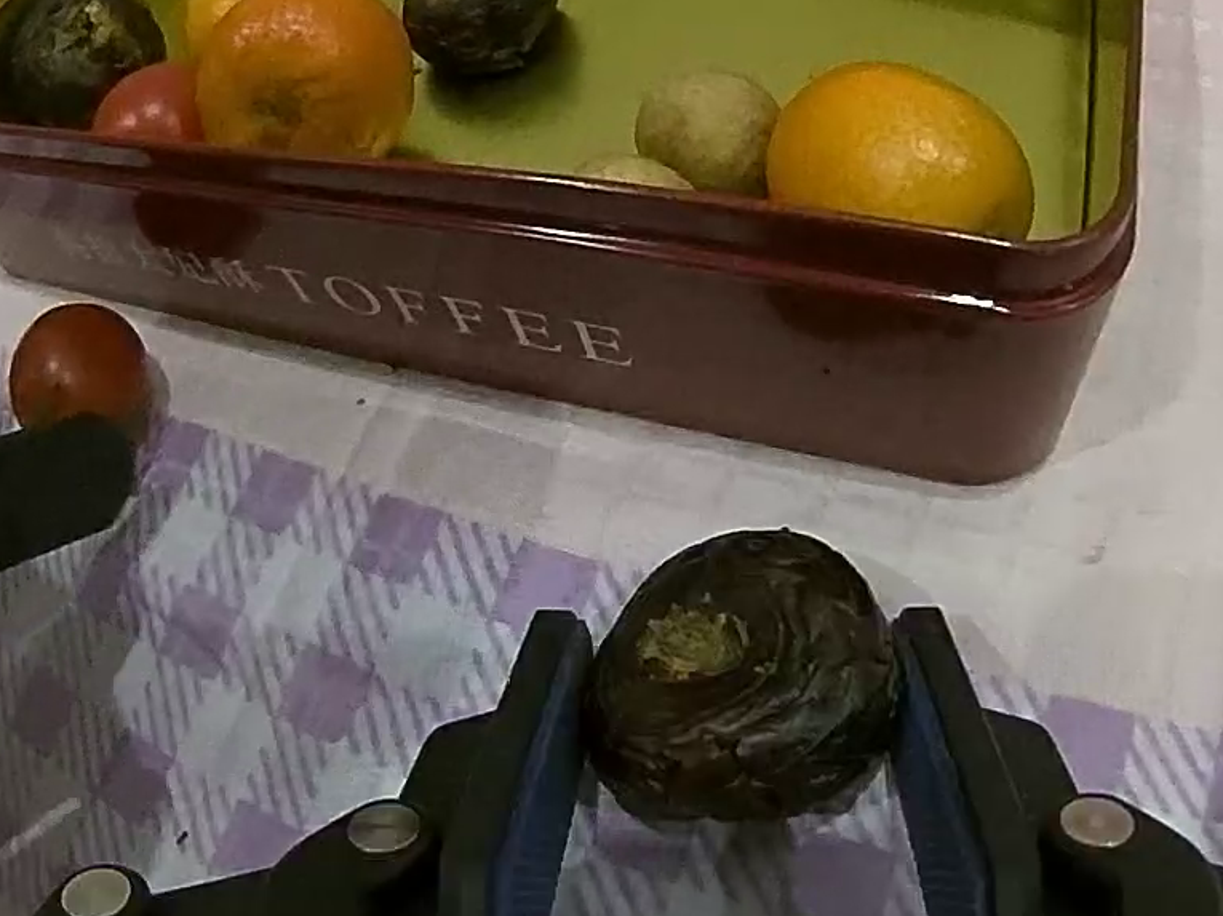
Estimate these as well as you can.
### the dark wrinkled fruit at column 744, row 683, width
Use a full sentence.
In reality, the dark wrinkled fruit at column 744, row 683 is 3.4 cm wide.

### Which is nearer to us in this shot, the orange at column 878, row 141 or the dark wrinkled fruit at column 744, row 683? Use a full sentence.
Measured from the camera, the closer of the orange at column 878, row 141 and the dark wrinkled fruit at column 744, row 683 is the dark wrinkled fruit.

